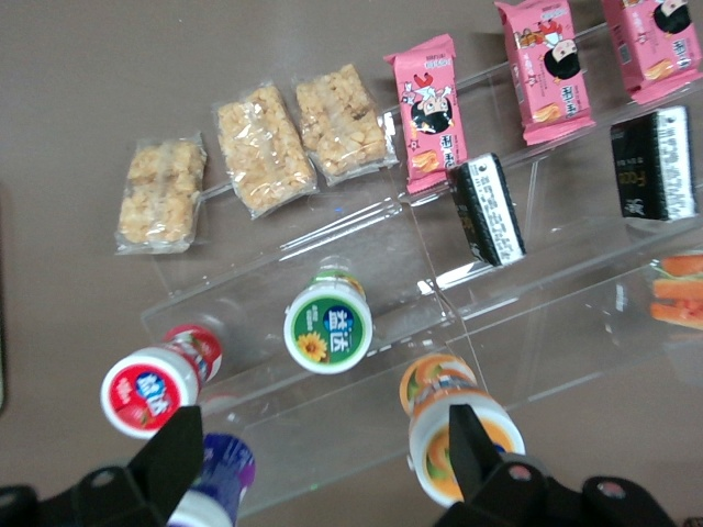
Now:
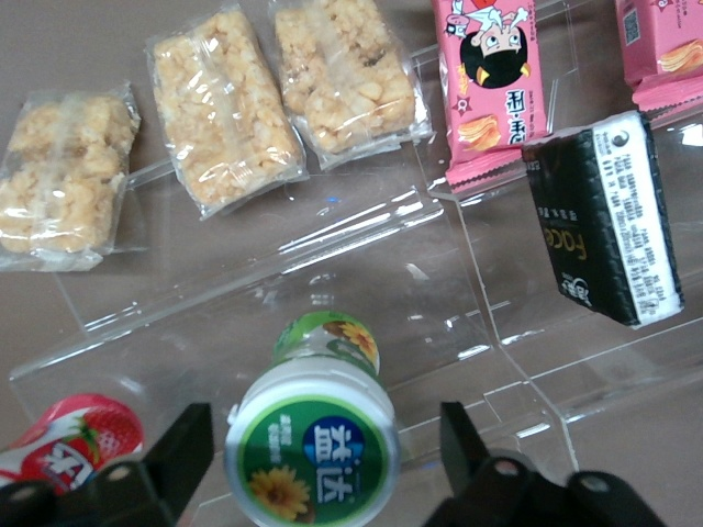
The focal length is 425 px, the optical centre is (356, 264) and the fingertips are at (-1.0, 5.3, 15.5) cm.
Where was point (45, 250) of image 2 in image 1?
[154, 241]
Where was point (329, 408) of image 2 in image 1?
[335, 302]
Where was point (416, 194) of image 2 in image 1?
[390, 200]
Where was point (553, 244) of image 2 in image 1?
[463, 226]
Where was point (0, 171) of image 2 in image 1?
[124, 192]
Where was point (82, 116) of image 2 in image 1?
[174, 155]
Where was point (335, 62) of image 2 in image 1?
[335, 118]
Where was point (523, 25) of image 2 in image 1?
[448, 96]
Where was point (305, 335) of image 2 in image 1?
[321, 278]
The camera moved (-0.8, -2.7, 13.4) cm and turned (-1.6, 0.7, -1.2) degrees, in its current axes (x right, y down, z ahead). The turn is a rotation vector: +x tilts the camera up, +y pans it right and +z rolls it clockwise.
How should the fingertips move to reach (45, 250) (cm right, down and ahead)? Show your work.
In image 1: (154, 241)
Lens distortion: small
Corrected for the turn = (154, 241) rotated by (1.6, -0.7, 1.2) degrees = (148, 225)
Parallax in x = 148 - 45 = 103 px
Pixels from centre = 148 - 356 = -208 px
Depth = (focal length · move right - pixels from centre · move ahead) / parallax = (425 · (-0.8) - (-208) · 13.4) / 103 = (-340 - (-2787.2)) / 103 = 2447.2 / 103 = 23.8 cm
Right of the camera ≈ -17.6 cm
Down from the camera ≈ -0.8 cm
Offset = (right, down, depth) - fingertips = (-17.6, -0.8, 23.8) - (-1.0, 5.3, 15.5) = (-16.6, -6.1, 8.3) cm
If I closed now, would that point be between the fingertips? no
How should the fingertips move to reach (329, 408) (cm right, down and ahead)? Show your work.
In image 1: (335, 302)
Lens distortion: small
Corrected for the turn = (335, 302) rotated by (1.6, -0.7, 1.2) degrees = (329, 290)
Parallax in y = 290 - 408 = -118 px
Pixels from centre = 290 - 264 = 26 px
Depth = (focal length · move down - pixels from centre · move ahead) / parallax = (425 · (-2.7) - 26 · 13.4) / (-118) = (-1147.5 - 348.4) / (-118) = -1495.9 / (-118) = 12.7 cm
Right of the camera = (x - centre x) · depth / focal length = (329 - 356) · 12.7 / 425 = -0.8 cm
Down from the camera = (y - centre y) · depth / focal length = (408 - 264) · 12.7 / 425 = 4.3 cm
Offset = (right, down, depth) - fingertips = (-0.8, 4.3, 12.7) - (-1.0, 5.3, 15.5) = (0.2, -1.0, -2.8) cm
If I closed now, would that point be between the fingertips? maybe
